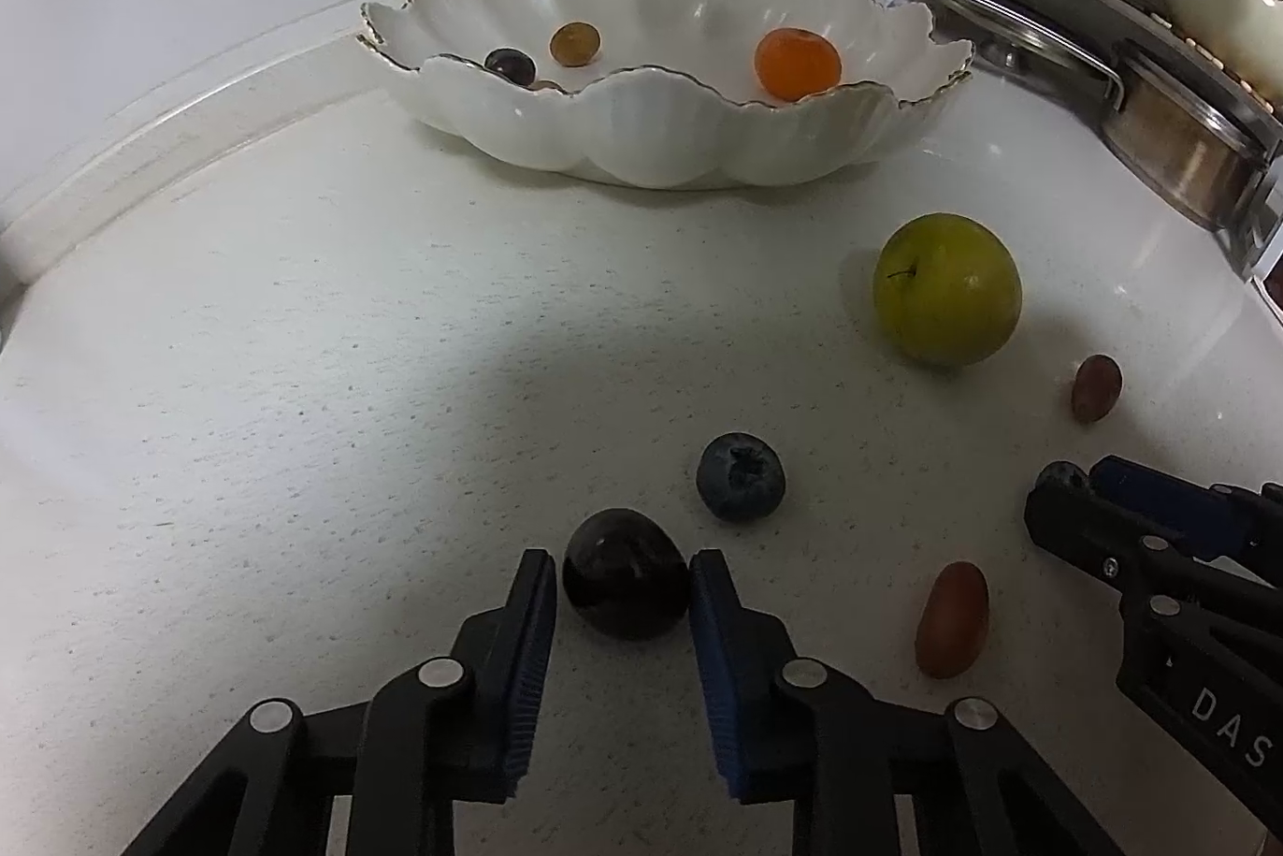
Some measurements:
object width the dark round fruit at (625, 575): 0.029 m.
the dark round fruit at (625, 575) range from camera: 0.111 m.
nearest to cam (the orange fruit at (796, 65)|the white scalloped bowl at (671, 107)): The white scalloped bowl.
